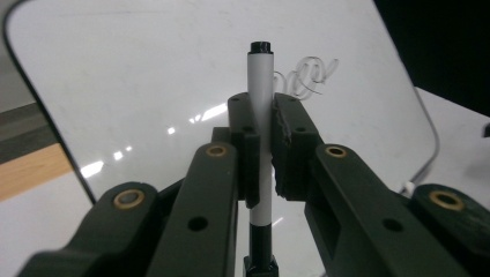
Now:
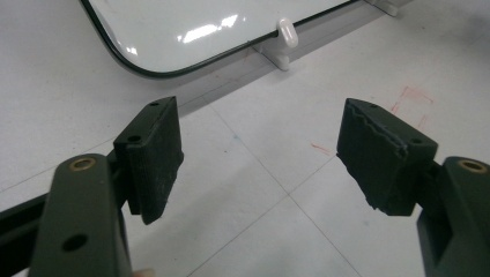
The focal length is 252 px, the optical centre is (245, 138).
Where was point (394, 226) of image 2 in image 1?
out of view
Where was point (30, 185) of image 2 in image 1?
out of view
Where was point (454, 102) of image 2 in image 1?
out of view
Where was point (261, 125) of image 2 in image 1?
out of view
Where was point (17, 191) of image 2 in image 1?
out of view
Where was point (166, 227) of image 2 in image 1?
out of view
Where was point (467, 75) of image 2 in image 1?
out of view
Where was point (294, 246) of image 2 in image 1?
out of view
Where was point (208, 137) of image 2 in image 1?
out of view
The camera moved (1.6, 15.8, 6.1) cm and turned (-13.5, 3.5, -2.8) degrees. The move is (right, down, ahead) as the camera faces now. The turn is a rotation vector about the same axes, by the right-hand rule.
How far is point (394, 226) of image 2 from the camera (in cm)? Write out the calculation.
In image 1: out of view, so can't triangulate
Depth ≈ 14.4 cm
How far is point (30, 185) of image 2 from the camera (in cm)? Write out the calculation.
In image 1: out of view, so can't triangulate
Depth ≈ 13.2 cm
